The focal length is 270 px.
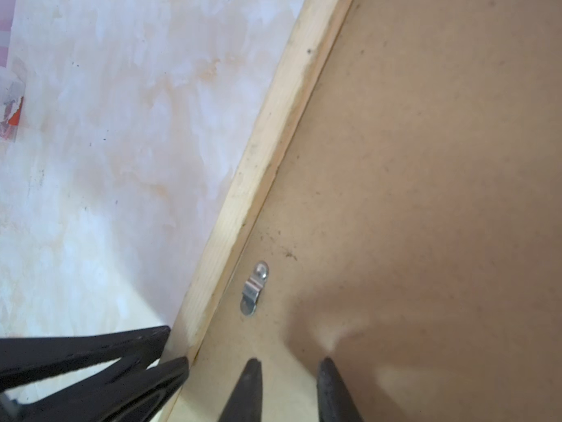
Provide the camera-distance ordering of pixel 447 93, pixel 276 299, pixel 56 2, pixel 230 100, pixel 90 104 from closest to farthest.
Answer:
1. pixel 447 93
2. pixel 276 299
3. pixel 230 100
4. pixel 90 104
5. pixel 56 2

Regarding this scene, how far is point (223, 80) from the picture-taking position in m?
0.148

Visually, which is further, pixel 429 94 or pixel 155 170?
pixel 155 170

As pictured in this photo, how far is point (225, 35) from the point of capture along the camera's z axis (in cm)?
14.9

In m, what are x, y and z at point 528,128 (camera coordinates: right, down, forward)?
(0.067, -0.021, 0.072)

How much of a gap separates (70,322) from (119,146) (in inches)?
5.95

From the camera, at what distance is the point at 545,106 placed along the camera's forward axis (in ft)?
0.233

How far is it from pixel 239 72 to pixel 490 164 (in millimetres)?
118

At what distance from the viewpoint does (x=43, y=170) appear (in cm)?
27.6

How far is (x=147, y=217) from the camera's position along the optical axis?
0.181m

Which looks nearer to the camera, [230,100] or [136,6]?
[230,100]

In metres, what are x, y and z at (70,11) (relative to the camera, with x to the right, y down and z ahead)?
(-0.188, -0.167, 0.254)

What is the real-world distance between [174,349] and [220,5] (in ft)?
0.559

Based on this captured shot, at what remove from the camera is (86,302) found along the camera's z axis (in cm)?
22.2

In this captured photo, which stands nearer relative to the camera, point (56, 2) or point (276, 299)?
point (276, 299)

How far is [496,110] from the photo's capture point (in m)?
0.076

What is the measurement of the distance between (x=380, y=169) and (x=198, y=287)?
92 mm

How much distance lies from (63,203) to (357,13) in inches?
10.87

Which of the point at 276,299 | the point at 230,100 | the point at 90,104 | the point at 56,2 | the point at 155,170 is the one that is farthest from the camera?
the point at 56,2

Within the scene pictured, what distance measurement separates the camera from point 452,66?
8.2cm

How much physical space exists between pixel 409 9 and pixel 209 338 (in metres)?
0.149

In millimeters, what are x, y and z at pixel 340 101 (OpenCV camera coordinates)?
(22, -37, 100)

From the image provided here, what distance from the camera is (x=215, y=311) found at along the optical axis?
13.1 centimetres
